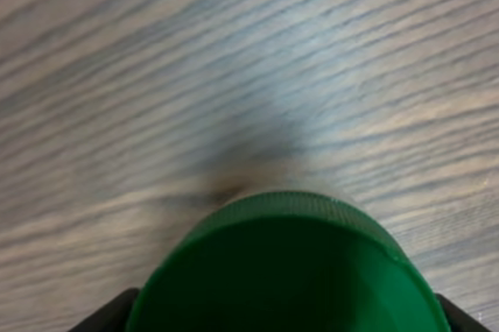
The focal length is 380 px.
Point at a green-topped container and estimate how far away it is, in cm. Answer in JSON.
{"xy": [287, 301], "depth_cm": 7.2}
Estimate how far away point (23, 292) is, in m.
0.190
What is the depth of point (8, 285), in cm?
18.9
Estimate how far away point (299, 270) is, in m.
0.071
